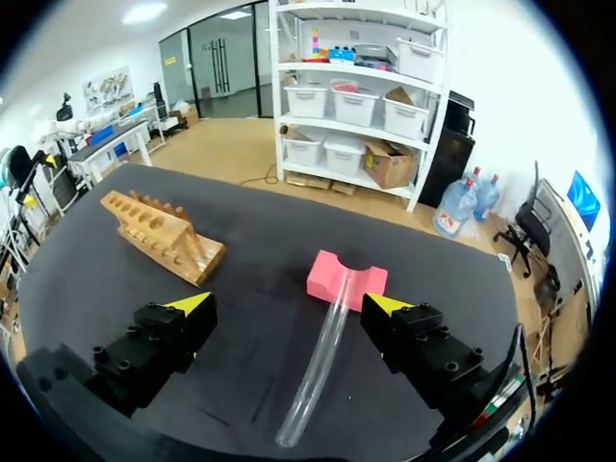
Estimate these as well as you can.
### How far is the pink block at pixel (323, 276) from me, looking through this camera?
8.1 inches

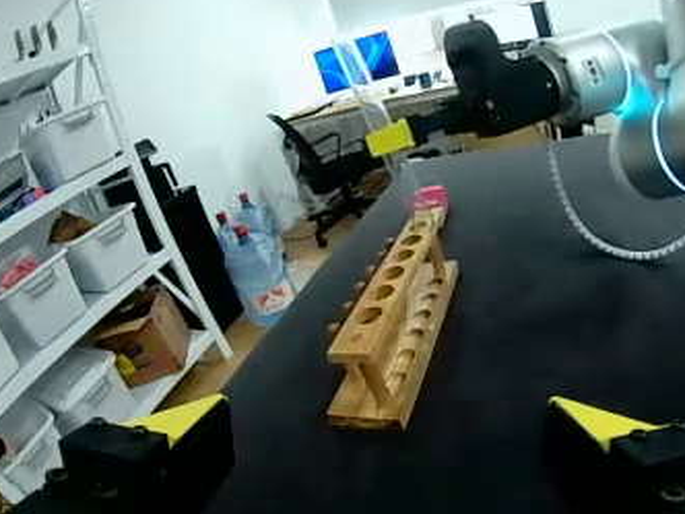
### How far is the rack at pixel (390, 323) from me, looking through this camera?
13.0 inches

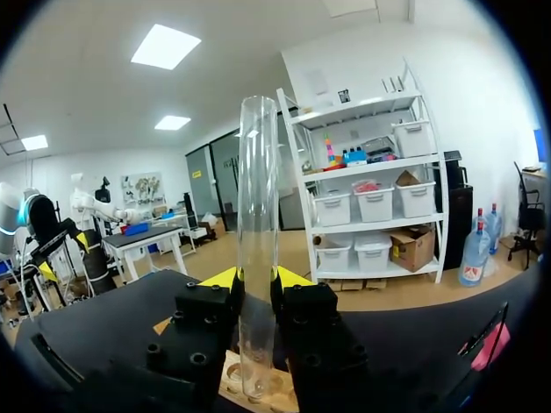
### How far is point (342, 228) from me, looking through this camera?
52.1 inches

